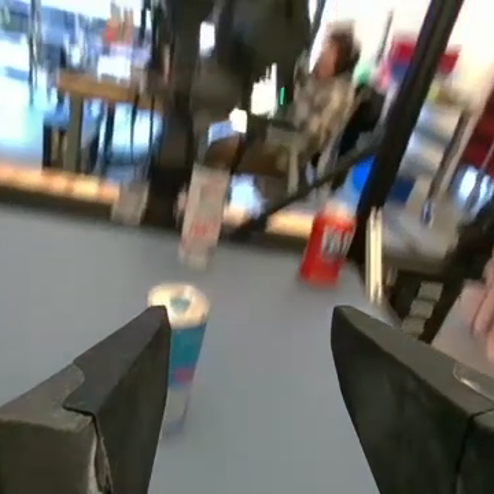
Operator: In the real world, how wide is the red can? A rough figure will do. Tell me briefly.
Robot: 6 centimetres, roughly.
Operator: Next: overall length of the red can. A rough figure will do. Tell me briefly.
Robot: It's about 14 centimetres long.
